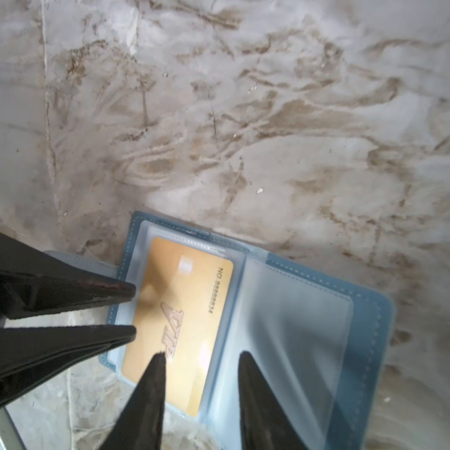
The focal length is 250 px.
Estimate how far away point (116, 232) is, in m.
0.18
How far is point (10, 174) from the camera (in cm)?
22.9
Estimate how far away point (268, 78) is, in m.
0.15
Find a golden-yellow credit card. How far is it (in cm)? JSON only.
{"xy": [186, 280], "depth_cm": 14.9}
